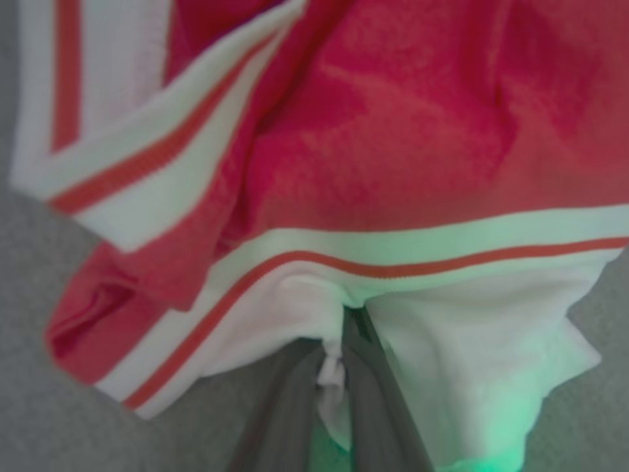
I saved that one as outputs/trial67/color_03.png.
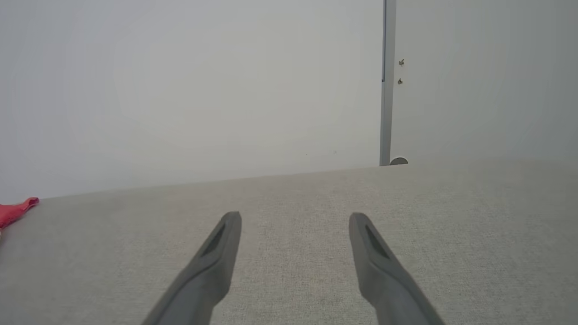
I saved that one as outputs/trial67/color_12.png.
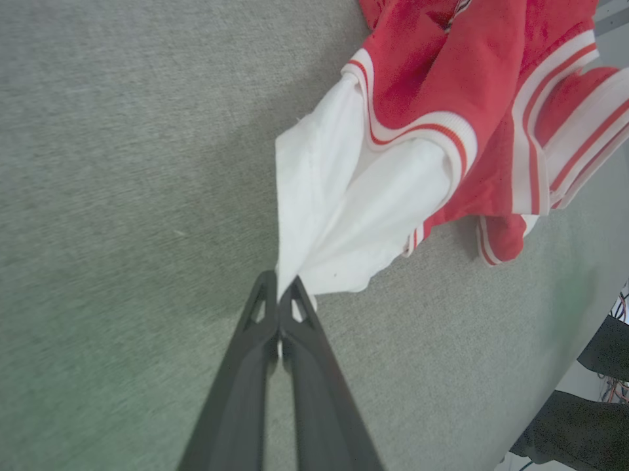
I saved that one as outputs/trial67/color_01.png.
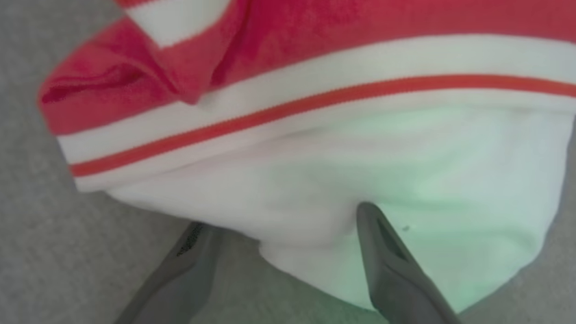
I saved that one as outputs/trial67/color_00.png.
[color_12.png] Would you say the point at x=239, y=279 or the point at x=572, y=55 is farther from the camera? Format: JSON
{"result": "point at x=572, y=55"}
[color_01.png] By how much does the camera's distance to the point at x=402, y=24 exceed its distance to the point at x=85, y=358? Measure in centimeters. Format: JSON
{"result_cm": 5.8}
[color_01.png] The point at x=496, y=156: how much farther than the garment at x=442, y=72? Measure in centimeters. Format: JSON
{"result_cm": 3.4}
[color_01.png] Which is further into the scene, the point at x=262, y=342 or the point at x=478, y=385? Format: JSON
{"result": "point at x=478, y=385"}
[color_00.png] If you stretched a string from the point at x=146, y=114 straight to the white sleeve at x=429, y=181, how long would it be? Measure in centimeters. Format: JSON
{"result_cm": 7.4}
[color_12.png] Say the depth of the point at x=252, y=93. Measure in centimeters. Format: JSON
{"result_cm": 57.3}
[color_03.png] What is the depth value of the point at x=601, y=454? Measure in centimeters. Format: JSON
{"result_cm": 10.2}
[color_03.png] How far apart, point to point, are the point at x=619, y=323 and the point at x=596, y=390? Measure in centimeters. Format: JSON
{"result_cm": 2.7}
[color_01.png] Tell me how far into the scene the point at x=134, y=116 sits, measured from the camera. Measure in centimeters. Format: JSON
{"result_cm": 13.1}
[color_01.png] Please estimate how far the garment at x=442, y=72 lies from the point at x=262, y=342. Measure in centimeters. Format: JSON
{"result_cm": 14.8}
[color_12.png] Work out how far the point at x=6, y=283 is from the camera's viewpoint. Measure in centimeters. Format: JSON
{"result_cm": 29.5}
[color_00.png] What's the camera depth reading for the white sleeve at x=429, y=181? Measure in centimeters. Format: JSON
{"result_cm": 9.2}
